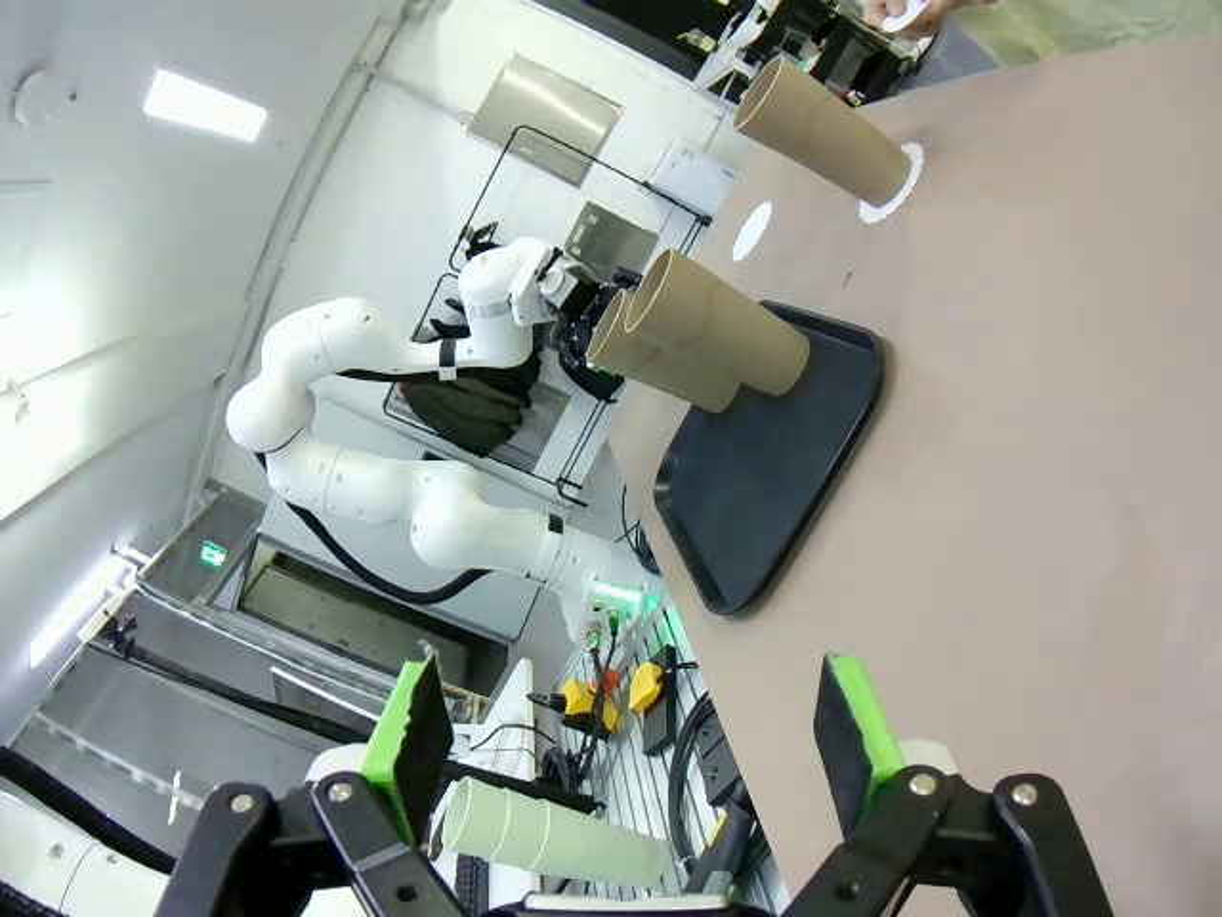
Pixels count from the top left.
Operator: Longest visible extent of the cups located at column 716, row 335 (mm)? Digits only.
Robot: 171
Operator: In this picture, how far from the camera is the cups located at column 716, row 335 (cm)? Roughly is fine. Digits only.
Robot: 59
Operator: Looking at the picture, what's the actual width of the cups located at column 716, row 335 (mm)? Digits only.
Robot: 74
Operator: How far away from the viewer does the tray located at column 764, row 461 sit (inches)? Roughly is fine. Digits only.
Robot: 24
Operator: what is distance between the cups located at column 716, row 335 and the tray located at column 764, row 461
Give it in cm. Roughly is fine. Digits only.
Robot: 12
